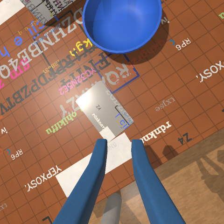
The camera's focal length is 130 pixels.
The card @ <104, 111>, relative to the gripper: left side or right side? left
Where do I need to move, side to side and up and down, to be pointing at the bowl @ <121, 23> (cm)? right by 0.2; up by 11.1
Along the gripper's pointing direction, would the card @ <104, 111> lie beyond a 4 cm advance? yep
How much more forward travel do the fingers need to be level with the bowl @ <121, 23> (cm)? 16.0
